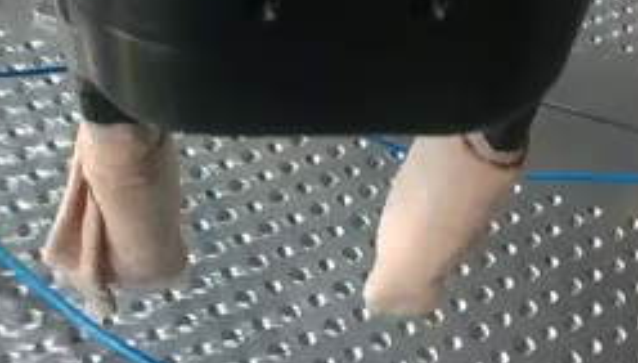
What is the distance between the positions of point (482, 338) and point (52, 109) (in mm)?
229

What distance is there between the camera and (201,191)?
364 mm

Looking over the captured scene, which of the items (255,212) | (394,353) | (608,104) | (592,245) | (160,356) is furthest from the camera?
(608,104)

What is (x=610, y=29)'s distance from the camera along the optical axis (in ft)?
1.657

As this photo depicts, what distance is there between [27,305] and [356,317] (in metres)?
0.140

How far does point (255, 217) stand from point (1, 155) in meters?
0.123

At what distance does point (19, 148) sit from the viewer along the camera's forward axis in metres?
0.360

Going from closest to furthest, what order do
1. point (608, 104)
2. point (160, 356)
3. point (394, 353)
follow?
point (160, 356) → point (394, 353) → point (608, 104)

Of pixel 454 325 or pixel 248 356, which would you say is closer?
pixel 248 356

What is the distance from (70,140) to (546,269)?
0.765ft

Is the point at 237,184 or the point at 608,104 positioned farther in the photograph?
the point at 608,104

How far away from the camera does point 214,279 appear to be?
0.335 metres

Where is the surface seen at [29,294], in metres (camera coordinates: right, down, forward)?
(-0.120, 0.047, 0.313)

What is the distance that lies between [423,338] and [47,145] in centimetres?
19.5

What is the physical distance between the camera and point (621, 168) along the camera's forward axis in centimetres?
42.7

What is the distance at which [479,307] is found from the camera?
35.3 centimetres

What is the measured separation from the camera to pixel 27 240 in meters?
0.329

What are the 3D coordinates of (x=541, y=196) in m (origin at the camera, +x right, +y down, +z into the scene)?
(0.110, 0.008, 0.404)

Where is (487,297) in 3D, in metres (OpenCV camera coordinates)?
(0.075, 0.052, 0.360)

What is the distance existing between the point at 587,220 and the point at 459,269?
0.250 feet

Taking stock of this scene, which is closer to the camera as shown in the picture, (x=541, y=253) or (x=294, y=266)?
(x=294, y=266)

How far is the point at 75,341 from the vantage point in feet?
1.005

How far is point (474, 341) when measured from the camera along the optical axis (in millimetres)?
341
